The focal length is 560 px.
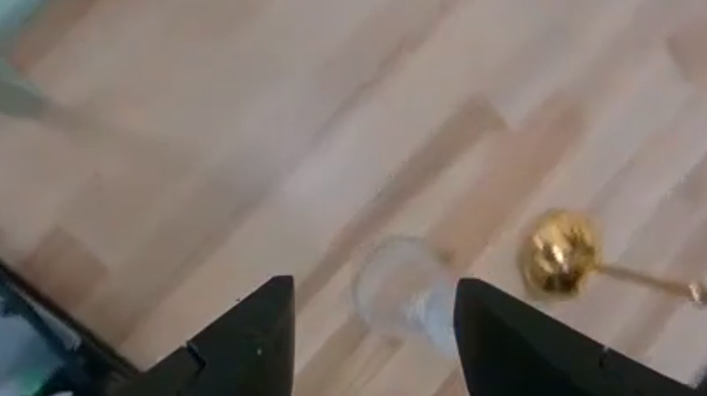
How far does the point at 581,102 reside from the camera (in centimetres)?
41.2

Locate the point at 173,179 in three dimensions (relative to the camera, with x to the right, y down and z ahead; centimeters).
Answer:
(-10.6, -1.1, 32.2)

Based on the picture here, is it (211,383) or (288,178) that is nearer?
(211,383)

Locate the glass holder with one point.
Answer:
(400, 288)

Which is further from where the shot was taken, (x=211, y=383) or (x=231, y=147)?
(x=231, y=147)

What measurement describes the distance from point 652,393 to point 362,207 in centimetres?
30.0

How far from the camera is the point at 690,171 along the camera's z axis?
1.483 feet

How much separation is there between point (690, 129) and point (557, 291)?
0.173m

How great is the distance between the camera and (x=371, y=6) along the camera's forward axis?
353mm

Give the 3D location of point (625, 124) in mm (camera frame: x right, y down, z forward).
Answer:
(203, -55, 427)

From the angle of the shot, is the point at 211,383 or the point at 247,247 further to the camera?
the point at 247,247

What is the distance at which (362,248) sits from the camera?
36.5 cm

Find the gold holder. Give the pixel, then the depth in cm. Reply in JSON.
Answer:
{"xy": [563, 253], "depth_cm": 40.2}

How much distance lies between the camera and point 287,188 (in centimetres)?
34.5

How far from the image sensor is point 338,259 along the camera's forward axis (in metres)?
0.360

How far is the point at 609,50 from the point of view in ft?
1.365

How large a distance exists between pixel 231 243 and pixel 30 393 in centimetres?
13.4

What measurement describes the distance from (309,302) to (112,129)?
15.8 cm

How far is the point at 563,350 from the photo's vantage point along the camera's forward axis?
2.97 inches
